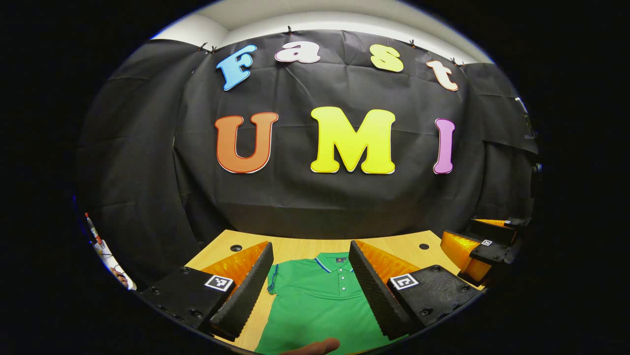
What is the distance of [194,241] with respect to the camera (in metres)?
0.606

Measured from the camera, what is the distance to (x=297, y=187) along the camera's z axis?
24.37 inches

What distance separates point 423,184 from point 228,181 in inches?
33.85

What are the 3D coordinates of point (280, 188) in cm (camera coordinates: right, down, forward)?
(-13.5, 3.6, 62.4)

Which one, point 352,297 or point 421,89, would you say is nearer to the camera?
point 352,297

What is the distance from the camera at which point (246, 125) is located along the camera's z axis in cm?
60.2

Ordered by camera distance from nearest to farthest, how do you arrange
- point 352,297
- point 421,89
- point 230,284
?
1. point 230,284
2. point 352,297
3. point 421,89

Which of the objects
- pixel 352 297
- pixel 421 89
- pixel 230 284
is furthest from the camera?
pixel 421 89

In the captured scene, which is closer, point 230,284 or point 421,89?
point 230,284

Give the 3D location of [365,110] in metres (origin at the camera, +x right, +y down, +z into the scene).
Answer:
(0.215, -0.327, 0.565)

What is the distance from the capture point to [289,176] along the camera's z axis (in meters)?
0.614

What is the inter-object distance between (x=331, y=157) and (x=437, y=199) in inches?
21.90

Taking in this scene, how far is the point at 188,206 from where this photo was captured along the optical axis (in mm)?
591

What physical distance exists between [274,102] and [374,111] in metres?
0.431

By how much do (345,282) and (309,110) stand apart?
715 mm

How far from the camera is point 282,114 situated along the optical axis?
0.602m

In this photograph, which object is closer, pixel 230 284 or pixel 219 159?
pixel 230 284

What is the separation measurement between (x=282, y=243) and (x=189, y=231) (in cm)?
51.2

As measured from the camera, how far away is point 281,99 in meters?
0.595

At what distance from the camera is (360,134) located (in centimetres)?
57.8

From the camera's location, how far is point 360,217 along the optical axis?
63.0 cm

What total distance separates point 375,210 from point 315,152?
0.367m

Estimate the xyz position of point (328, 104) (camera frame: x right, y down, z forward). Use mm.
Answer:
(59, -352, 574)
